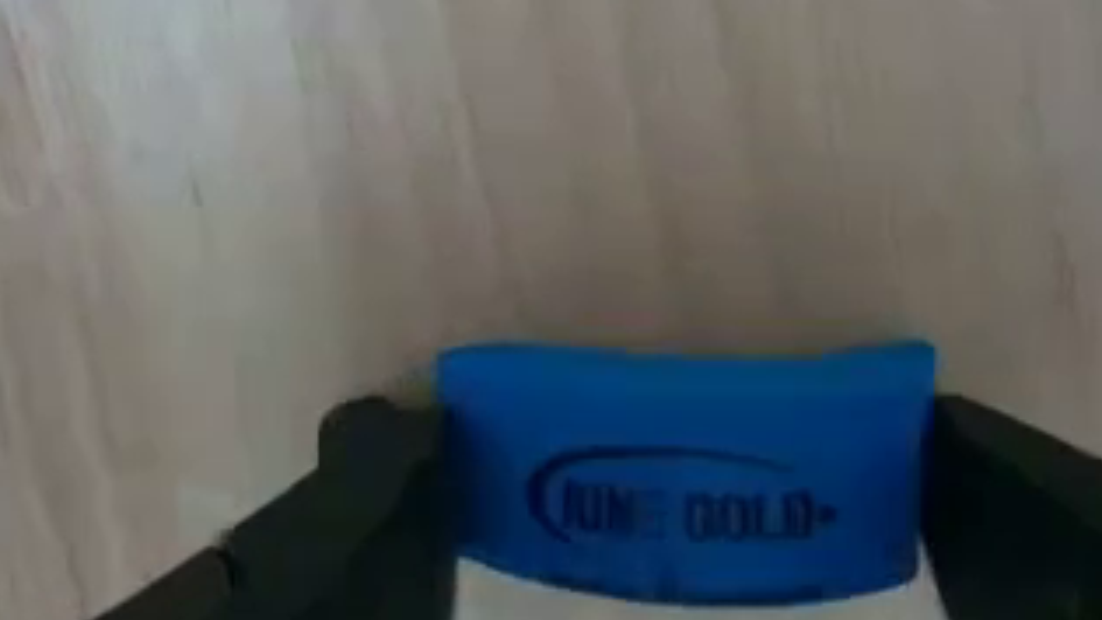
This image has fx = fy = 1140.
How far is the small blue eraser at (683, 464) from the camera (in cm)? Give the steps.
Physical size ≈ 2.0 cm
Edges: (683, 353), (685, 602)
Apparent size = √((685 - 683)² + (602 - 353)²) = 249 px
Depth = focal length · physical size / apparent size = 1140 · 2.0 / 249 = 9.2 cm
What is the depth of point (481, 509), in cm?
9.5
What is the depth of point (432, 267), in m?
0.097
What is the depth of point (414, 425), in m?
0.097
